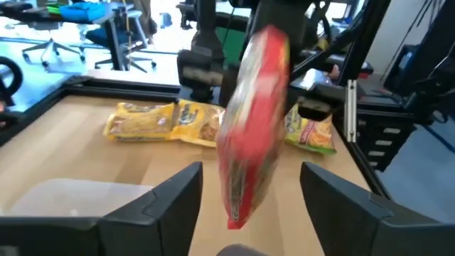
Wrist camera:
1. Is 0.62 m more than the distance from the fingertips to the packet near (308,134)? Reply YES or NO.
YES
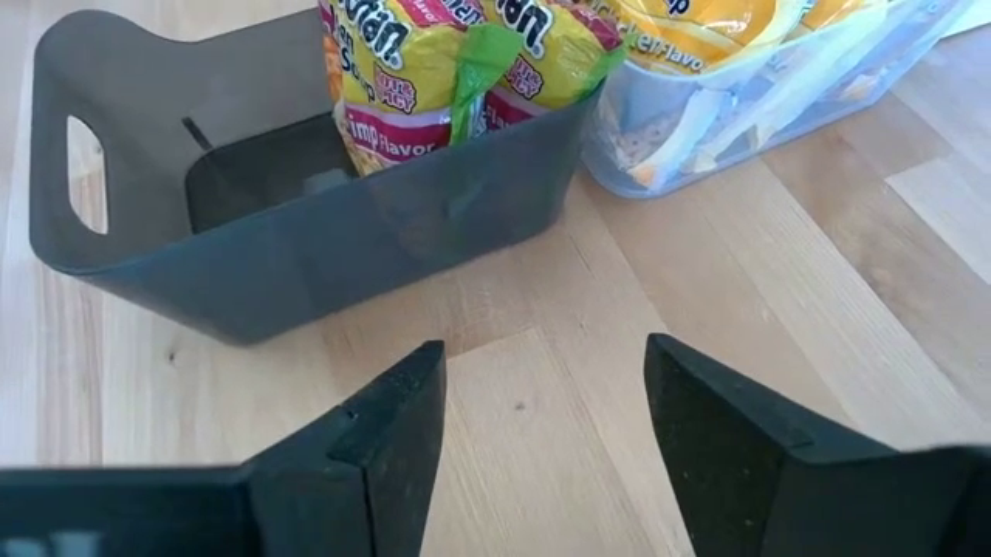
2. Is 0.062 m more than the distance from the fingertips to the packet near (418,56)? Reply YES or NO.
NO
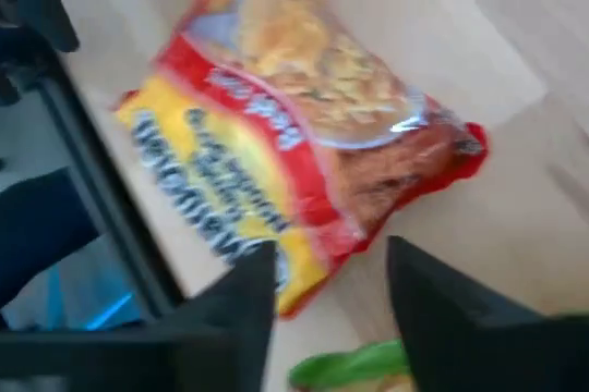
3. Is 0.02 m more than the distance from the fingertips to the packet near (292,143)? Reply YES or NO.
NO
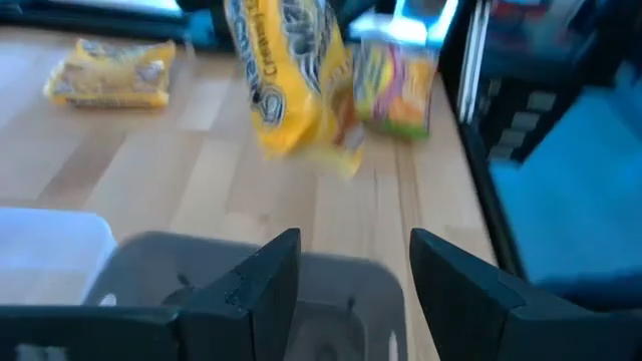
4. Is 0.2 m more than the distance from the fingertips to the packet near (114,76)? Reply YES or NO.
NO
